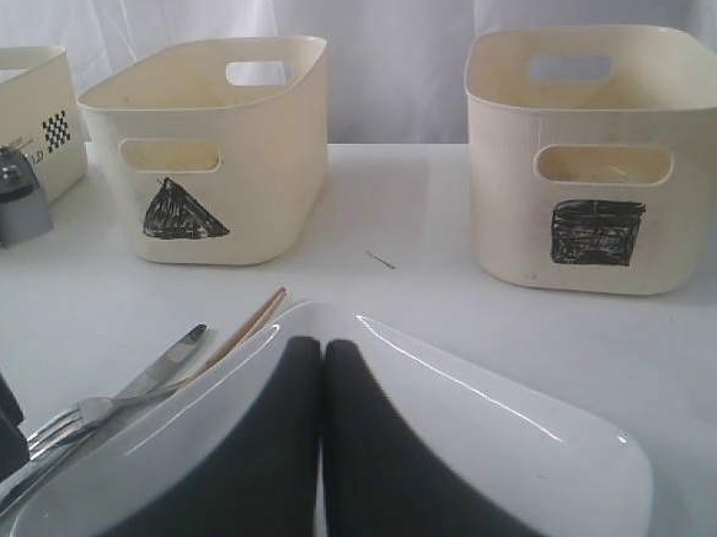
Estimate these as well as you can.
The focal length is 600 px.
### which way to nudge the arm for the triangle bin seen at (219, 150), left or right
left

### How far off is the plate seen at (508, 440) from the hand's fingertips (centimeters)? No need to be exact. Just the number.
25

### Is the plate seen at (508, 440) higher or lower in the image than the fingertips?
lower

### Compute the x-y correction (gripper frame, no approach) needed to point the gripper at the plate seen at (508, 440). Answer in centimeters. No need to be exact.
10 right / 15 down

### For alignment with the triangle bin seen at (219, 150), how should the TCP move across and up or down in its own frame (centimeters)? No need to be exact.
7 left / 3 down

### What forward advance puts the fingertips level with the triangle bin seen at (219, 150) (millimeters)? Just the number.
345

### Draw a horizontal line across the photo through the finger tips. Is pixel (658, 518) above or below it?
below

